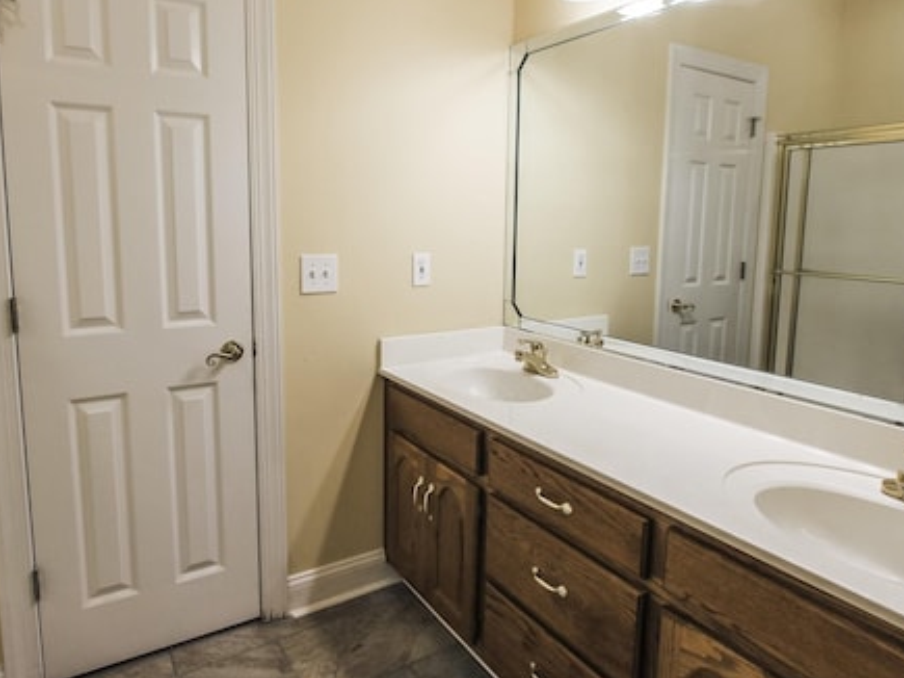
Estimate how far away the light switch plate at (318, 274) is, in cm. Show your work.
Edge pixels: (318, 253), (318, 294)
Physical span ≈ 12.8 cm
Span in the image = 294 - 253 = 41 px
Focal length ≈ 600 px
Depth = focal length · physical span / span in the image = 600 · 12.8 / 41 = 187.3 cm
